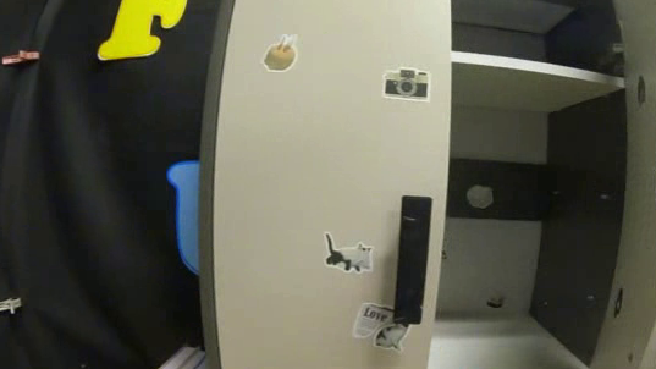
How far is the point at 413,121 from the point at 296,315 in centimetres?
27.6

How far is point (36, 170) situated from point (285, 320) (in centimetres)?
78.5

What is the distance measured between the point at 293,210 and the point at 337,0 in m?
0.28

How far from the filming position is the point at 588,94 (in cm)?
47.8

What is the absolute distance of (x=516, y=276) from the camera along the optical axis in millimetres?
708

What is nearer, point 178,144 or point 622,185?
point 622,185

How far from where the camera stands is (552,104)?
0.59m

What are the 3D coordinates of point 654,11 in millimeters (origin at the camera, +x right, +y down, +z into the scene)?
(344, -227, 277)

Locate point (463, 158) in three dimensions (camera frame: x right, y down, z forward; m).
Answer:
(0.251, -0.058, 0.709)

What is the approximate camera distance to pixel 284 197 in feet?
1.38

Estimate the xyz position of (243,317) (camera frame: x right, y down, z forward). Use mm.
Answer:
(-102, 173, 432)

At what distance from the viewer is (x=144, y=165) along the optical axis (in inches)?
33.54

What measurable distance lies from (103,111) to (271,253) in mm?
689

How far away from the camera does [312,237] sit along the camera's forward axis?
42.0 cm

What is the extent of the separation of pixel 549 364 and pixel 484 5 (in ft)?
2.17

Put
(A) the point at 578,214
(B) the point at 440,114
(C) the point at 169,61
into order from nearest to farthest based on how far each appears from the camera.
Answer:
(B) the point at 440,114 → (A) the point at 578,214 → (C) the point at 169,61

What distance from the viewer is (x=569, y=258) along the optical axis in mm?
560

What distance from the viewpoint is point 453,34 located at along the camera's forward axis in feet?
2.27

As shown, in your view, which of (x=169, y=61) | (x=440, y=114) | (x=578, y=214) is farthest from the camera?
(x=169, y=61)

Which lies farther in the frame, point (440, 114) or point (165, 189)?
point (165, 189)

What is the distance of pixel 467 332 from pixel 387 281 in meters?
0.33

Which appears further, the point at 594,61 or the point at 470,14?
the point at 470,14

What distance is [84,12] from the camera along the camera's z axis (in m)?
0.79
